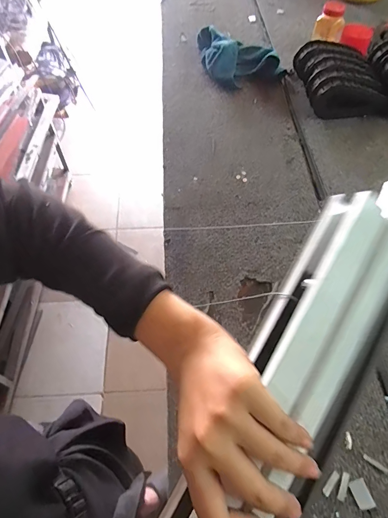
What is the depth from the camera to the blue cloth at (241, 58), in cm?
74.2
